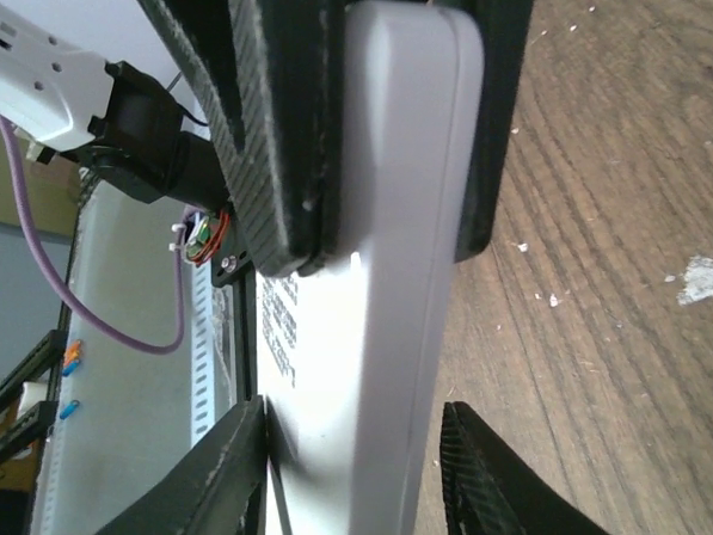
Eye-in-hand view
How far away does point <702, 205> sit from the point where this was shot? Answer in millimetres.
186 mm

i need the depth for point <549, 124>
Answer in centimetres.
24.3 cm

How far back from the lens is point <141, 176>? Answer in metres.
0.366 m

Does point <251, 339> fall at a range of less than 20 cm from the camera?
no

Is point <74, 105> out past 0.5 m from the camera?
no

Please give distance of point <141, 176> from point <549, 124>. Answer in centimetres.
29.8 cm

